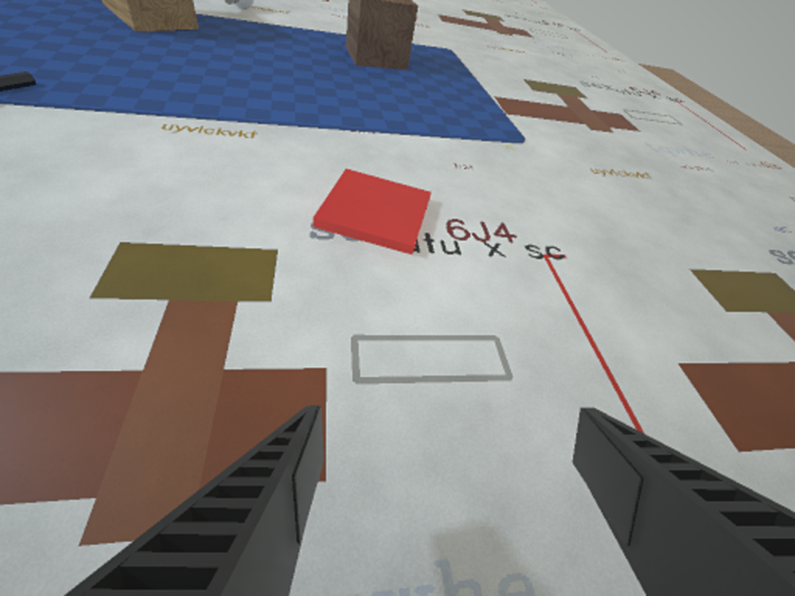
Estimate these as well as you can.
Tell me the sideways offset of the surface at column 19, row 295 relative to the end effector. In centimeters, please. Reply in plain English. Laterally, the surface at column 19, row 295 lies away from the gripper tips by 15 centimetres to the left.
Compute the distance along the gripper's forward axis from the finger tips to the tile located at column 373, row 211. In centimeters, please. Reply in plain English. For the fingertips to be even with the tile located at column 373, row 211, the arm must advance 13 centimetres.
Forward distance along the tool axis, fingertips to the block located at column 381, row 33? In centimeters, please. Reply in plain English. Along the tool axis, the block located at column 381, row 33 sits beyond the tool tip by 31 centimetres.
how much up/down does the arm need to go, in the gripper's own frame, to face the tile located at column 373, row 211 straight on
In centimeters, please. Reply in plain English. Viewed through the wrist-mounted camera, the tile located at column 373, row 211 is displaced vertically from the gripper's boresight by 5 centimetres up.
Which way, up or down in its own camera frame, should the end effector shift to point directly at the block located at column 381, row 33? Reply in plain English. To aim directly at the block located at column 381, row 33, the end effector must shift, in its own camera frame, up.
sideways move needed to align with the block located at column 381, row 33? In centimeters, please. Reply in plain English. For the fingers to line up with the block located at column 381, row 33, the hand should shift 3 centimetres to the left.
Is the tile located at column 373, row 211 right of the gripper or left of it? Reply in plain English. In this image, the tile located at column 373, row 211 sits on the gripper's left.
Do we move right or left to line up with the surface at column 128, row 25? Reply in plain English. In the photo, the surface at column 128, row 25 is found to the left of the gripper.
